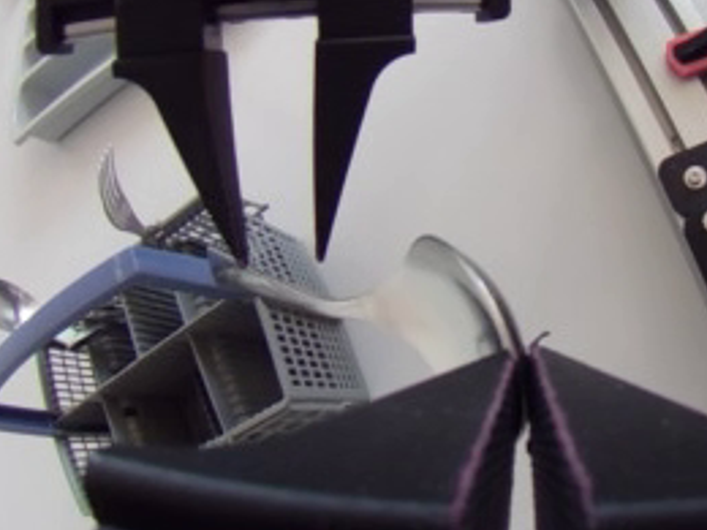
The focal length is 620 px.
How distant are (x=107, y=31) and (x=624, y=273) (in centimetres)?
33.7

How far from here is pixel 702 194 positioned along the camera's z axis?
0.321 meters

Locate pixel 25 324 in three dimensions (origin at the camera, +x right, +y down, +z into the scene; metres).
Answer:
(-0.184, 0.036, 0.306)

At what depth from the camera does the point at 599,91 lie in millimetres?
409

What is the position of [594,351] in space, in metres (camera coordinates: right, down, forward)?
(0.155, 0.060, 0.381)

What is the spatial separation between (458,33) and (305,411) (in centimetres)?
31.6

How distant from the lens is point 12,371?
31.5 cm

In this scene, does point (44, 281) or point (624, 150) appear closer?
point (624, 150)

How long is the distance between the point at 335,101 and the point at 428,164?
0.283 meters

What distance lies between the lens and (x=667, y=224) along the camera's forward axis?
0.371 meters

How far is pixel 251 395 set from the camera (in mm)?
400

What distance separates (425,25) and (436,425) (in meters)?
0.475

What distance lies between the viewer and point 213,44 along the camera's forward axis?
182 mm

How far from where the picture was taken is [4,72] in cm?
82.1

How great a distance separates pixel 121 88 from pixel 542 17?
1.533ft

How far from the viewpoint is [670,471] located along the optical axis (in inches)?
1.77

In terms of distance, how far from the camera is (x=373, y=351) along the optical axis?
451mm

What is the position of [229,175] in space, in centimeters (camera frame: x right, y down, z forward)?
(-4.1, -2.8, 19.6)

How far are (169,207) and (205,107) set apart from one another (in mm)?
412

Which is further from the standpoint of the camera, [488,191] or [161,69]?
[488,191]

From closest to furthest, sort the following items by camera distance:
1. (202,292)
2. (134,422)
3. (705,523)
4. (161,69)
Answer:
(705,523) → (161,69) → (202,292) → (134,422)

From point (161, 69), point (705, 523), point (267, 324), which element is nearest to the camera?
point (705, 523)
